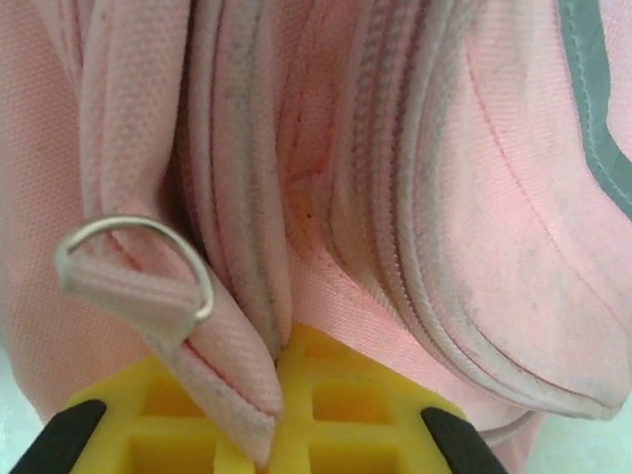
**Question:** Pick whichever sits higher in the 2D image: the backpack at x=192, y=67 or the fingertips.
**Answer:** the backpack at x=192, y=67

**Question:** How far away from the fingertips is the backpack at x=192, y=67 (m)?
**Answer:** 0.062 meters

